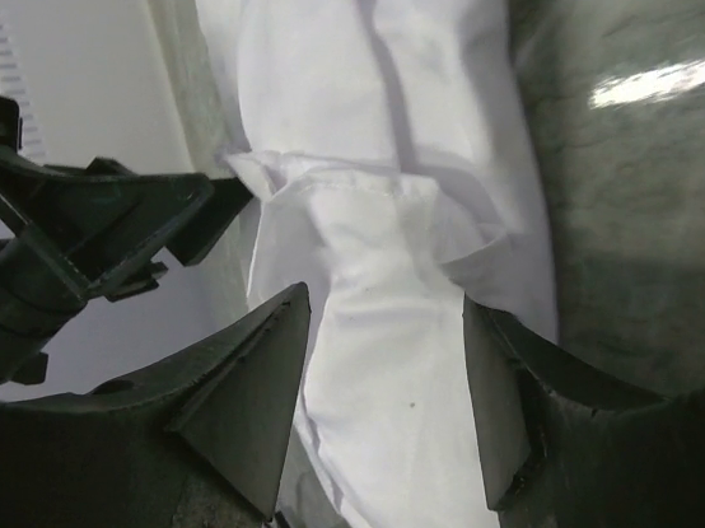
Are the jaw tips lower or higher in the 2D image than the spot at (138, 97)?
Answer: Lower
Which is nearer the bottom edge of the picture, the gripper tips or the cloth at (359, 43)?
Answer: The gripper tips
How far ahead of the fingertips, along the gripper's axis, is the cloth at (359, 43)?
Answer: Approx. 5.1 centimetres
